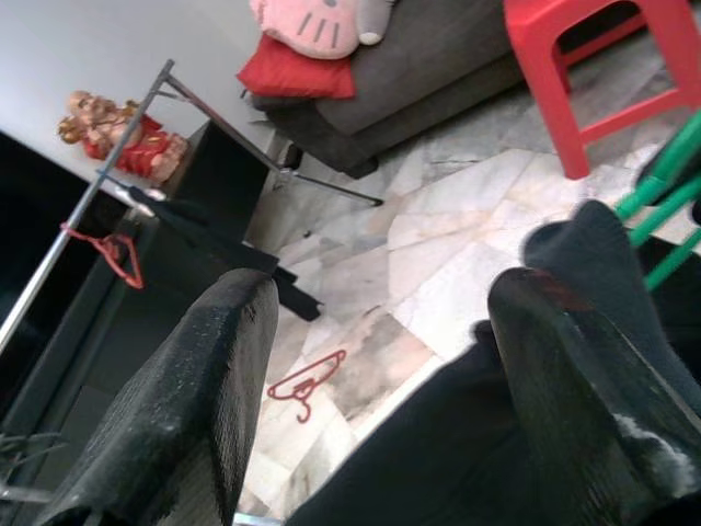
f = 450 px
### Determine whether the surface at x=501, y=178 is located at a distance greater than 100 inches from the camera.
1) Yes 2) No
2

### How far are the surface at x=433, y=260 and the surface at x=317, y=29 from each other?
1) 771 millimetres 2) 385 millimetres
1

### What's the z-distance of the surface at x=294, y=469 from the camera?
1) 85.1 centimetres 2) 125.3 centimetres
2

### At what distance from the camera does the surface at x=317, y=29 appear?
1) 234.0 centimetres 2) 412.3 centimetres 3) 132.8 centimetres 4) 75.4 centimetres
3

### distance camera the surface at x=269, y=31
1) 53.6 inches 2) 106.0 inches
1

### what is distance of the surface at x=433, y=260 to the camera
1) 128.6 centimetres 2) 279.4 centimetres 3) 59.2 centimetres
1

